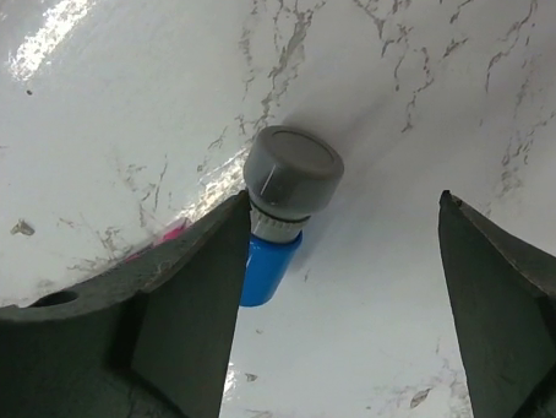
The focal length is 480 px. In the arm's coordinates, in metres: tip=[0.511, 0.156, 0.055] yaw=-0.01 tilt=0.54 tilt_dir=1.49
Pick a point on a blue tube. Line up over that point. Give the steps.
Blue tube: pixel (268, 258)
Going straight down, the gripper lands at: (341, 187)
Gap right in the picture ≈ -0.026 m
Gap up in the picture ≈ -0.024 m
Picture right, in the arm's axes = (cos(yaw), sin(yaw)) = (cos(-0.01), sin(-0.01)) = (1.000, -0.010)
Picture up, in the arm's axes = (-sin(yaw), cos(yaw)) = (0.010, 1.000)
Move = gap right * picture right + gap up * picture up = -0.026 * (1.000, -0.010) + (-0.024) * (0.010, 1.000) = (-0.026, -0.024) m
Target = tip + move = (0.511, 0.156) + (-0.026, -0.024) = (0.485, 0.132) m
Length of the move = sqrt((-0.026)^2 + (-0.024)^2) = 0.035 m
Lined up already (within 0.02 m)? 0.035 >= 0.02, so no
